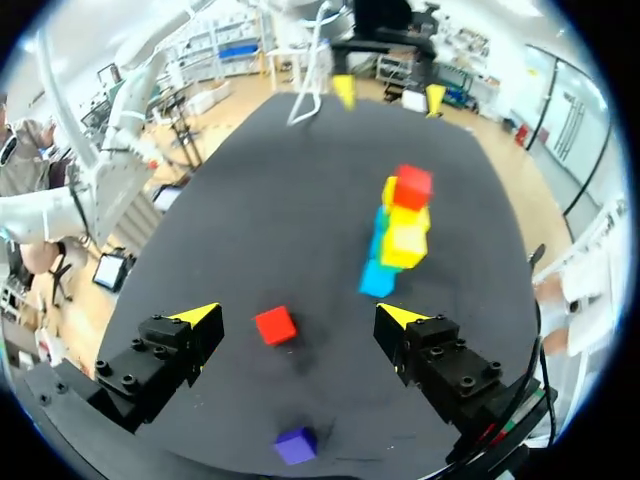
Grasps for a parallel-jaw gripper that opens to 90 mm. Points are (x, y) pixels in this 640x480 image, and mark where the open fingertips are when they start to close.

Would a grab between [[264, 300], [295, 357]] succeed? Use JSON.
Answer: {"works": true}

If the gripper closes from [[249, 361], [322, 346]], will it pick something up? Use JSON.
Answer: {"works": false, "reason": "slips"}

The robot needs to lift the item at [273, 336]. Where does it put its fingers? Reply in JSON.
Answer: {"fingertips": [[256, 338], [301, 318]]}

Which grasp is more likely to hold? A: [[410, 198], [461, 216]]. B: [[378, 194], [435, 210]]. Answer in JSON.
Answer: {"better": "B", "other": "finger_hits_object"}

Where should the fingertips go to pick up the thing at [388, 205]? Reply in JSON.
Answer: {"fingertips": [[377, 204], [437, 222]]}

